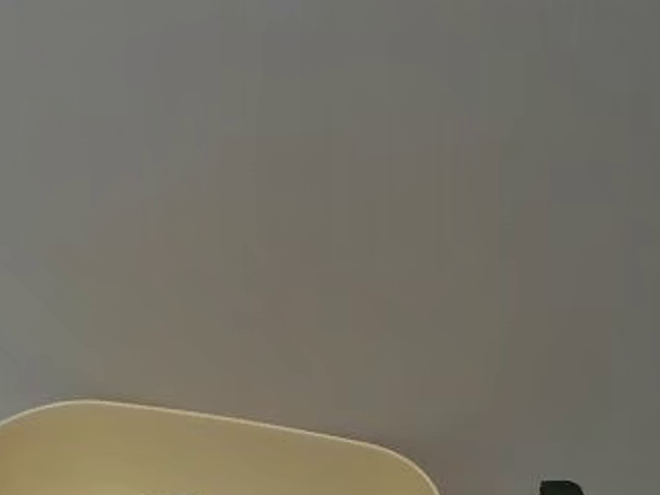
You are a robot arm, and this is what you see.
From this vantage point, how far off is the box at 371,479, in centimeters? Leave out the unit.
36.9
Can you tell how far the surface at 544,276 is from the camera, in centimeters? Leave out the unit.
29.7
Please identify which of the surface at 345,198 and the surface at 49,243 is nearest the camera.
surface at 345,198
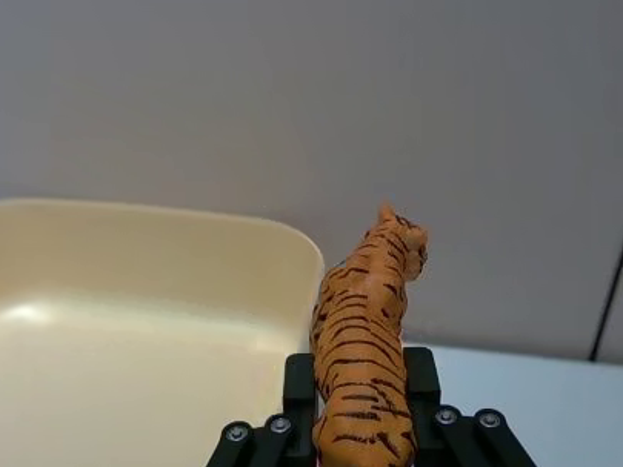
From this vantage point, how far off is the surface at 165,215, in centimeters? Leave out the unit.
38.4
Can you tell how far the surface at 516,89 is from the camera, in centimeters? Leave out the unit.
30.0
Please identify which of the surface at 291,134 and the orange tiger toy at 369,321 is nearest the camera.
orange tiger toy at 369,321
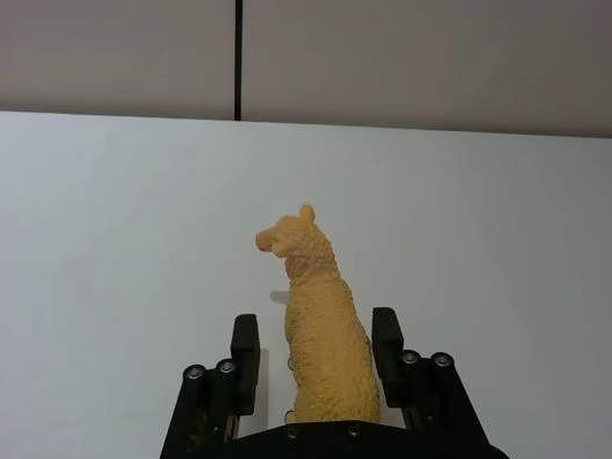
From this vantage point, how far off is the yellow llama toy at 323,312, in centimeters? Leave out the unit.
16.0
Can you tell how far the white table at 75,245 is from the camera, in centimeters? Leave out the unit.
22.7
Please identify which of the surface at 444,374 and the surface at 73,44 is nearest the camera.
surface at 444,374
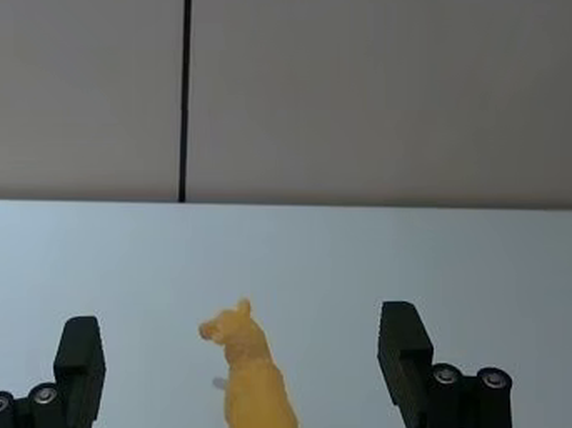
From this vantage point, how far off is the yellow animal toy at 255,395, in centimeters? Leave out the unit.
26.9
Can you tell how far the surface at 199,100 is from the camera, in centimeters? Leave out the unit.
38.2
